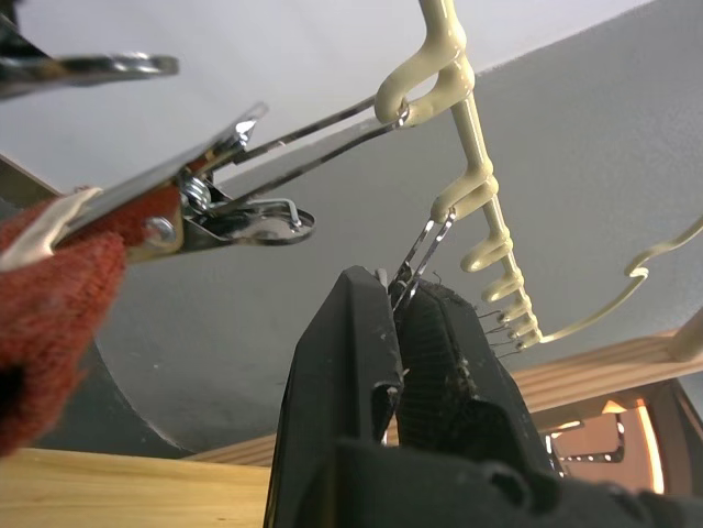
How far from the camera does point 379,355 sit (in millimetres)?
66

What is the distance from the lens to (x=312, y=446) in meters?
0.06

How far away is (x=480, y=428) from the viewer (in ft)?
0.21

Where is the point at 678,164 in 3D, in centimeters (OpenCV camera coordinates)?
(49.1, -14.8, 63.9)

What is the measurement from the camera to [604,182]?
65.1 centimetres

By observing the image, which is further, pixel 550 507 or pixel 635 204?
pixel 635 204

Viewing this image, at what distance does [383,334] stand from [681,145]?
77.7 centimetres

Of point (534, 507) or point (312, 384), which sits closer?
point (534, 507)

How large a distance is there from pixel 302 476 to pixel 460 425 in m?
0.02

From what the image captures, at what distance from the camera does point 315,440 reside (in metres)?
0.06

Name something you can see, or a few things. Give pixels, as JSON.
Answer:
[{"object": "small grey metal clip", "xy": [423, 248]}]

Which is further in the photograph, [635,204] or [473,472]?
[635,204]

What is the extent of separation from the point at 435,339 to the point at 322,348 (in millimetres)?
19

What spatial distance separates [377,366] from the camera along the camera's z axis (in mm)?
65

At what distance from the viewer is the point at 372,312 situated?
74 millimetres

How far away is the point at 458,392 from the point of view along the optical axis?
0.06 m

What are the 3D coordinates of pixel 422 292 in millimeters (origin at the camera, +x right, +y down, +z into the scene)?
(14, 6, 85)

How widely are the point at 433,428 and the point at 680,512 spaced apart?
31 mm
